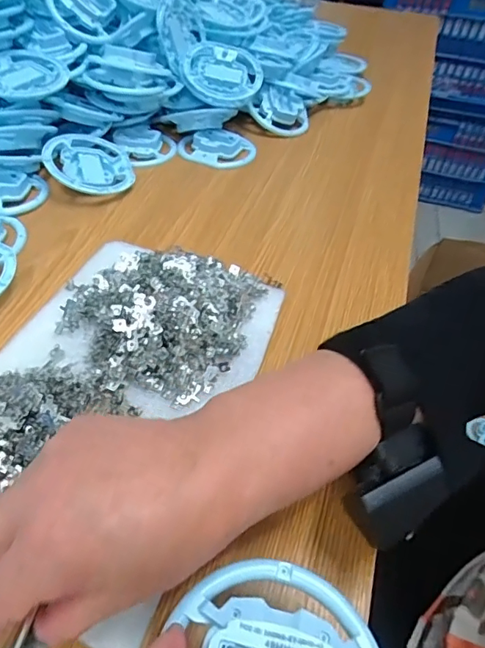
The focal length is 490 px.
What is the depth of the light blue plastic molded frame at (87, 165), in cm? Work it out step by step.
Edges: (41, 152), (135, 179)
Real size: about 11.5 cm
Size in the image = sqrt((135 - 41)^2 + (179 - 152)^2) = 98 px
Distance from the camera = focal length * real size / size in the image = 490 * 11.5 / 98 = 57.5 cm
